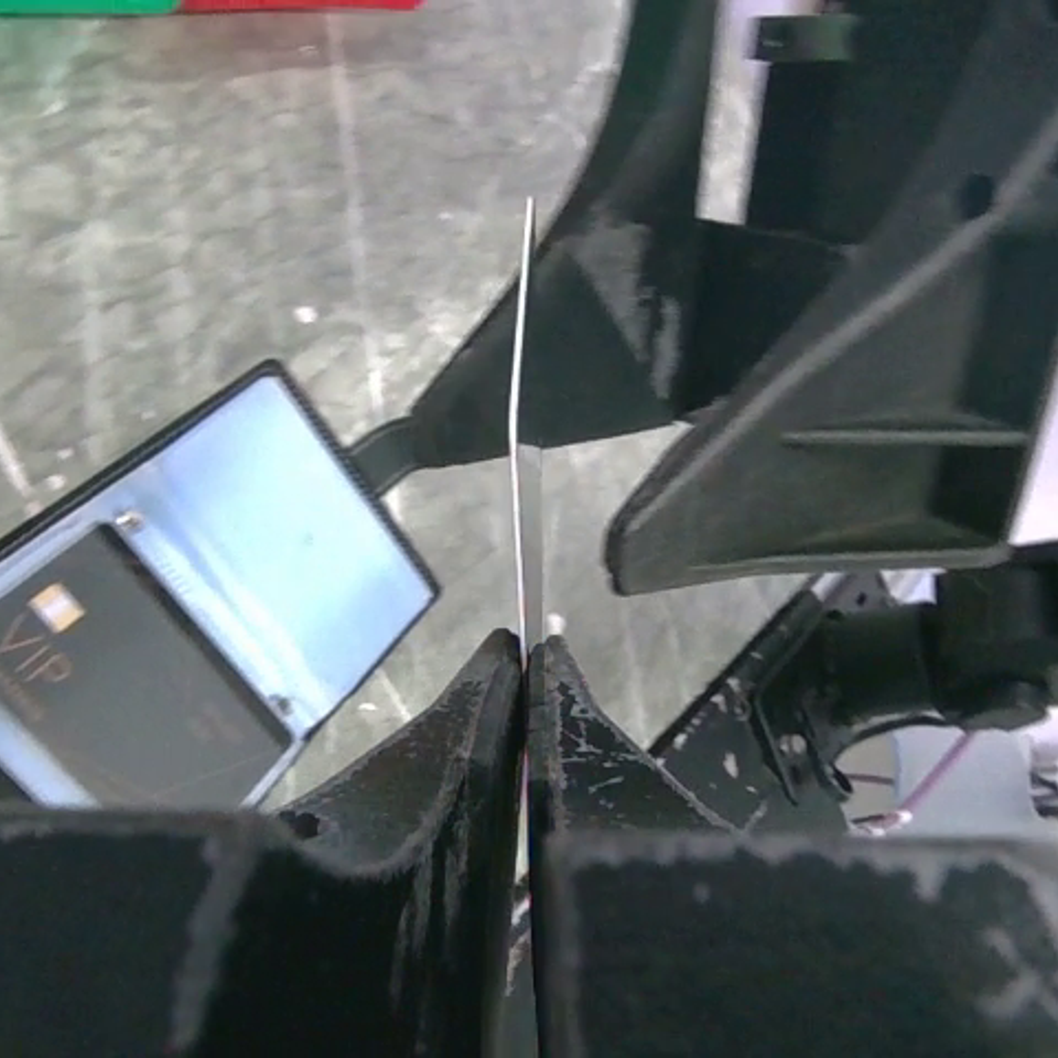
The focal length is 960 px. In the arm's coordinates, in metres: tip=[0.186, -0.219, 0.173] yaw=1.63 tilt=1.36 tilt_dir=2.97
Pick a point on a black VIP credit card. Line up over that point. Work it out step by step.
Black VIP credit card: at (84, 651)
Spot straight below the gripper: (100, 743)
Gap right in the image ≈ -0.009 m
Gap up in the image ≈ 0.023 m
Image right, in the arm's axes = (cos(yaw), sin(yaw)) = (cos(1.63), sin(1.63)) = (-0.059, 0.998)
Image up, in the arm's axes = (-sin(yaw), cos(yaw)) = (-0.998, -0.059)
Move = gap right × image right + gap up × image up = -0.009 × (-0.059, 0.998) + 0.023 × (-0.998, -0.059) = (-0.022, -0.010) m
Target = tip + move = (0.186, -0.219) + (-0.022, -0.010) = (0.164, -0.229) m
Distance to move = √((-0.022)² + (-0.010)²) = 0.024 m
Already lined up (within 0.02 m)? 0.024 ≥ 0.02, so no
